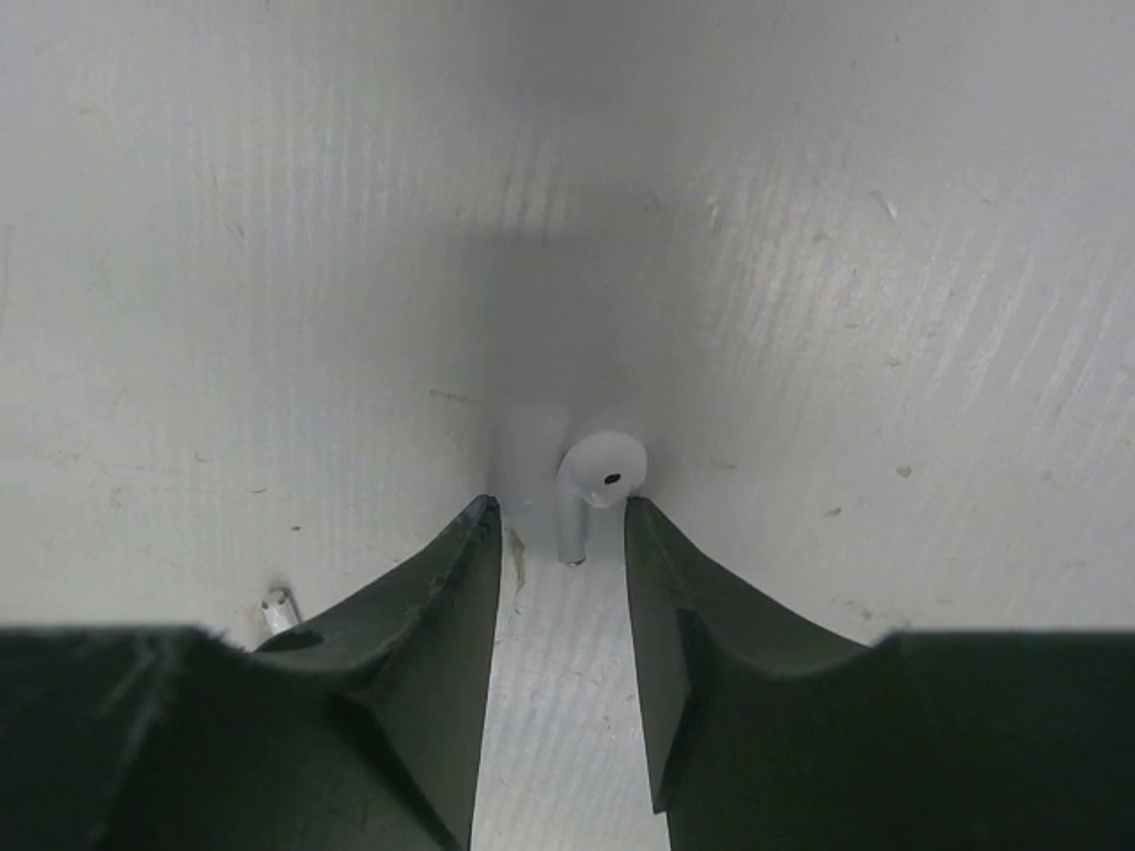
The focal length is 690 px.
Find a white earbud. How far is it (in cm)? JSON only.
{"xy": [605, 465], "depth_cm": 14.9}
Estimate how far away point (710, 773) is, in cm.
6.3
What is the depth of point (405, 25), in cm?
12.1
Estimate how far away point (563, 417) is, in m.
0.145
